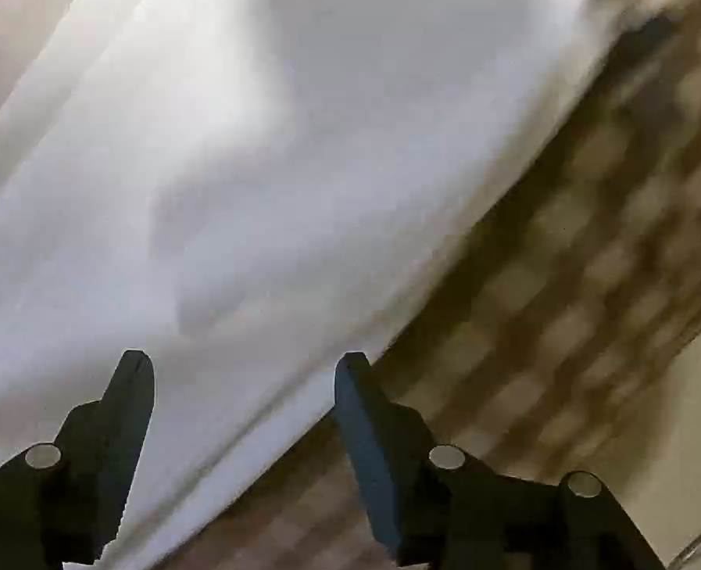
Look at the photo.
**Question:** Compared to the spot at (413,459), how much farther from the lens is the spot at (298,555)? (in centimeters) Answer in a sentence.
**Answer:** Measured from the camera, the spot at (298,555) sits behind the spot at (413,459) by 9.6 centimeters.

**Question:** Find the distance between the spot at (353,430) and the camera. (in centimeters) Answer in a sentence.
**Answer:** The depth of the spot at (353,430) is 10.3 centimeters.

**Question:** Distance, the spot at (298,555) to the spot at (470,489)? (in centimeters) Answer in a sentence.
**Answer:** As the crow flies, the spot at (298,555) to the spot at (470,489) is 14.0 centimeters.

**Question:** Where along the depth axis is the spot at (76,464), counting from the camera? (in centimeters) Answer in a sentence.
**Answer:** From the viewpoint of this photo, the spot at (76,464) is 6.8 centimeters away.

